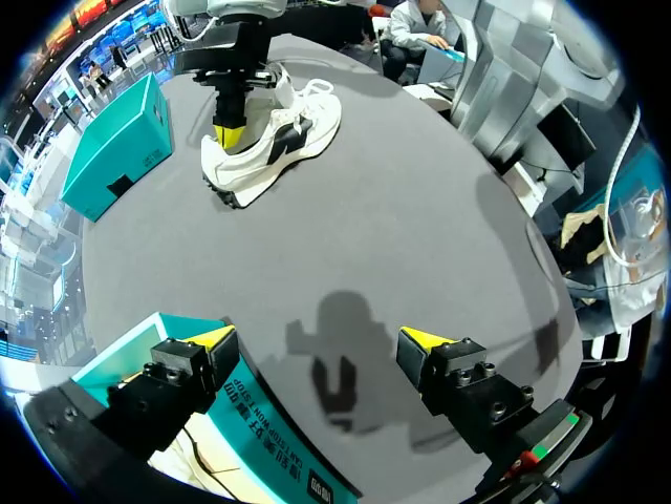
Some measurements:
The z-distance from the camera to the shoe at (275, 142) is 11 in.
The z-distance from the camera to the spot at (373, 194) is 14 in.
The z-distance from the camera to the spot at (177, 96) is 19 in.
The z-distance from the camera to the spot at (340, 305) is 11 in.
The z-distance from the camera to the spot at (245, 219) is 13 in.
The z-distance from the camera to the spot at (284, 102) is 11 in.
